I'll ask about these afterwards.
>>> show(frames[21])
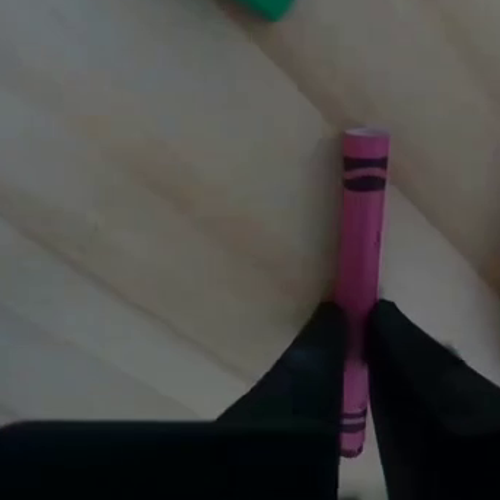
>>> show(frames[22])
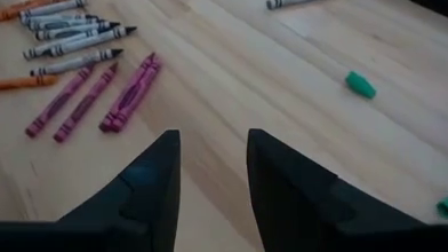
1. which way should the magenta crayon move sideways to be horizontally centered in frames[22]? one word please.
right
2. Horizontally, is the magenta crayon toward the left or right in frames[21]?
right
